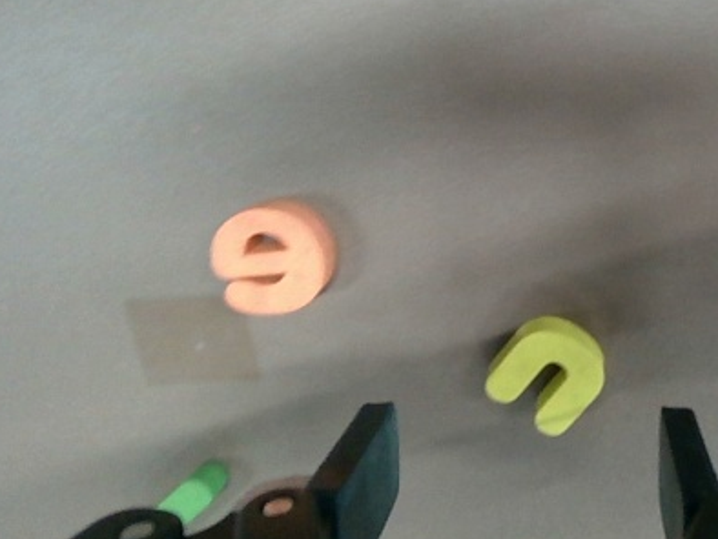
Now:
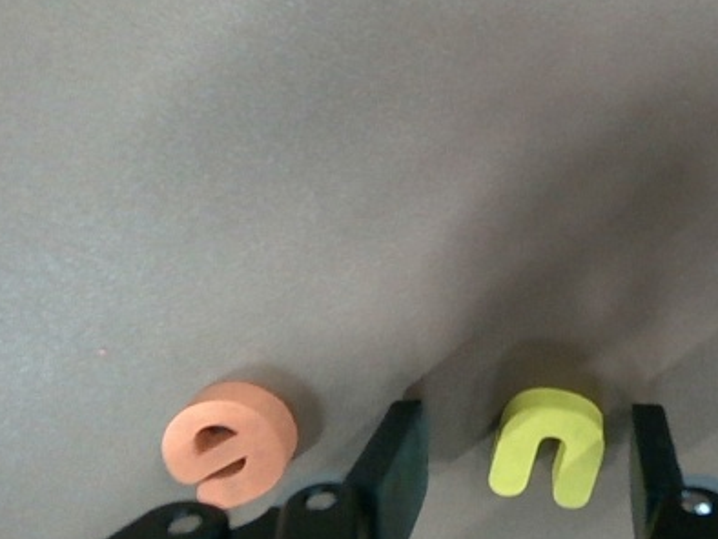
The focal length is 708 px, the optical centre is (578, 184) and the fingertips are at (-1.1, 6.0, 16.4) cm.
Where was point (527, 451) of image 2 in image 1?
[530, 370]
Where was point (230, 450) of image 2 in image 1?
[273, 262]
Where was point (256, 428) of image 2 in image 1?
[303, 251]
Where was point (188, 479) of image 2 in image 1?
[226, 274]
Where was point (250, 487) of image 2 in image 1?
[277, 302]
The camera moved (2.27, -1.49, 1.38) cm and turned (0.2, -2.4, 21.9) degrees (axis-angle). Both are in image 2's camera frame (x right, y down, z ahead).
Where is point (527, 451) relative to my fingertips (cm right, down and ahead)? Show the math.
Match in image 1: (530, 370)
Lens distortion: small
With the camera's turn undone = (530, 370) rotated by (-0.2, 2.4, -21.9) degrees = (632, 372)
Shift in x = 632 − 527 = 105 px
Pixels from centre = 632 − 578 = 54 px
Depth = (focal length × move right − pixels from centre × move ahead) / shift = (708 × 2.27 − 54 × 1.38) / 105 = (1607.16 − 74.52) / 105 = 1532.64 / 105 = 14.6 cm
Right of the camera = (x − centre x) × depth / focal length = (527 − 578) × 14.6 / 708 = -1.1 cm
Down from the camera = (y − centre y) × depth / focal length = (451 − 184) × 14.6 / 708 = 5.5 cm
From the fingertips = (right, down, depth) − fingertips = (-1.1, 5.5, 14.6) − (-1.1, 6.0, 16.4) = (0.0, -0.5, -1.8) cm
Between the fingers? yes
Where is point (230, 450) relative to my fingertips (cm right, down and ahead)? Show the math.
Match in image 1: (273, 262)
Lens distortion: small
With the camera's turn undone = (273, 262) rotated by (-0.2, 2.4, -21.9) degrees = (357, 364)
Shift in x = 357 − 230 = 127 px
Pixels from centre = 357 − 578 = -221 px
Depth = (focal length × move right − pixels from centre × move ahead) / shift = (708 × 2.27 − (-221) × 1.38) / 127 = (1607.16 − (-304.98)) / 127 = 1912.14 / 127 = 15.1 cm
Right of the camera = (x − centre x) × depth / focal length = (230 − 578) × 15.1 / 708 = -7.4 cm
Down from the camera = (y − centre y) × depth / focal length = (450 − 184) × 15.1 / 708 = 5.7 cm
From the fingertips = (right, down, depth) − fingertips = (-7.4, 5.7, 15.1) − (-1.1, 6.0, 16.4) = (-6.3, -0.3, -1.3) cm
Between the fingers? no
